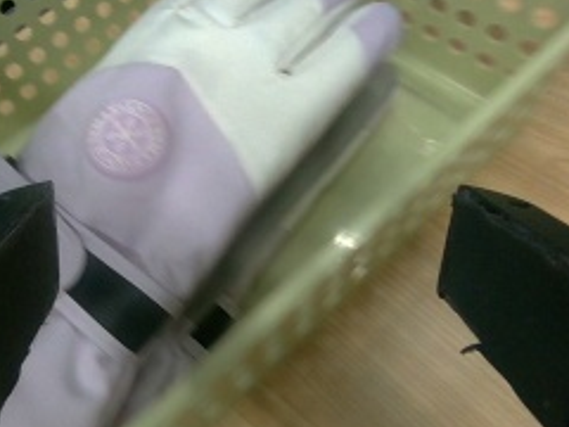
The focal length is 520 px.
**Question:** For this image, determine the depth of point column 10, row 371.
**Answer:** 7.3 centimetres

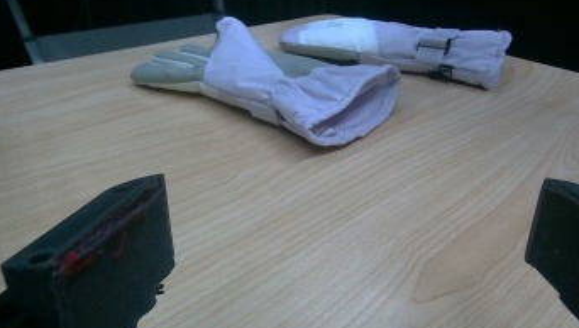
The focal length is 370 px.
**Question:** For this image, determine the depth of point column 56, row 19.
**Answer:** 160.3 centimetres

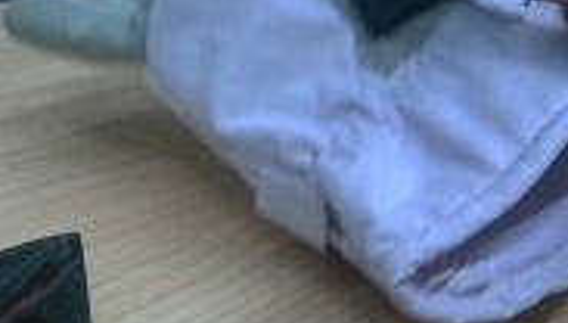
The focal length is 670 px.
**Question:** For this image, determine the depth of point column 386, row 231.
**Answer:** 16.5 centimetres

